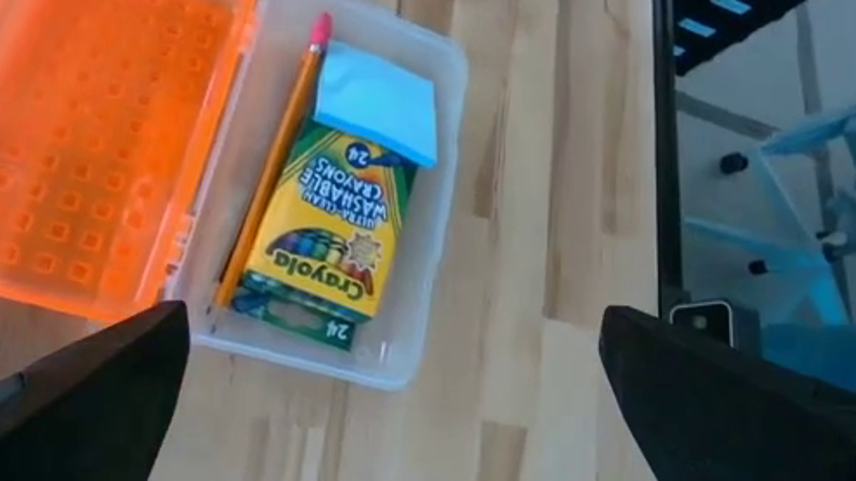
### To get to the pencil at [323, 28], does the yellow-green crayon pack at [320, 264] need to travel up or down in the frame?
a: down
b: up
b: up

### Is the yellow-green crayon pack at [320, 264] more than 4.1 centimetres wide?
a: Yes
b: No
a: Yes

